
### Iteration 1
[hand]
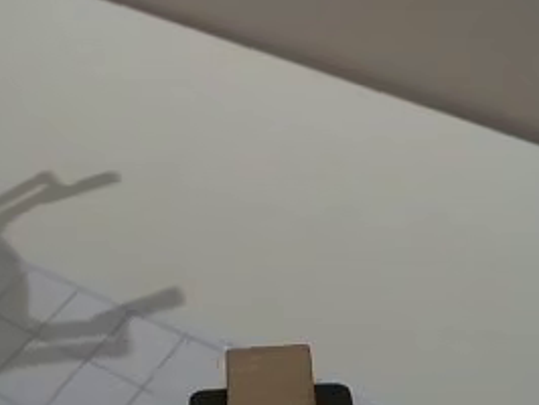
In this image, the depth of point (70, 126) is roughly 0.389 m.
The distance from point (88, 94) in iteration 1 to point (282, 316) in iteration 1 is 0.172 m.
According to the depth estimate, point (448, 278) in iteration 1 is 0.320 m from the camera.

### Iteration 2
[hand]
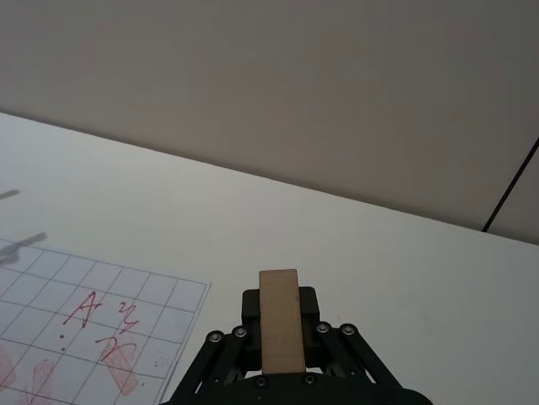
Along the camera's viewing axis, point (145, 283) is 0.301 m out.
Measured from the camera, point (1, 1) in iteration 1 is 0.472 m away.
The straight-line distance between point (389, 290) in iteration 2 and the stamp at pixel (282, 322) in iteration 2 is 0.209 m.
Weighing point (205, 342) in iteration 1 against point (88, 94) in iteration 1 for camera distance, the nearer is point (205, 342) in iteration 1.
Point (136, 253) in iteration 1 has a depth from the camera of 0.329 m.
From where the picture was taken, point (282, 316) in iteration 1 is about 0.307 m away.
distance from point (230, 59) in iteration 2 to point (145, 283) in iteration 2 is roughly 0.246 m
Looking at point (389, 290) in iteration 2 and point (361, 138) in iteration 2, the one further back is point (361, 138) in iteration 2.
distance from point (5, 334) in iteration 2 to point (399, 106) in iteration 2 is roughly 0.401 m
